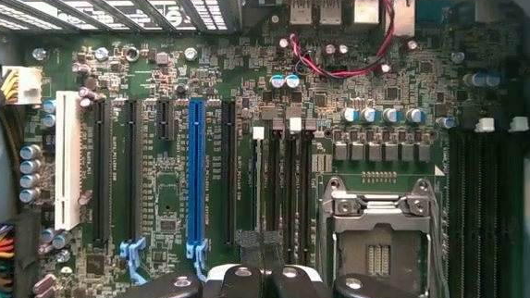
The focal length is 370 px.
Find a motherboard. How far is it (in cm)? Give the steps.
Location: (203, 141)
Endpoints: (32, 167), (453, 150)
Span in pixels = √((453 - 32)² + (167 - 150)²) = 421 px
Real span ≈ 27.2 cm
Depth = focal length · real span / span in pixels = 370 · 27.2 / 421 = 23.9 cm
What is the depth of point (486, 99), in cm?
23.2
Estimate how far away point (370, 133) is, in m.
0.233
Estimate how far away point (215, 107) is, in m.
0.237
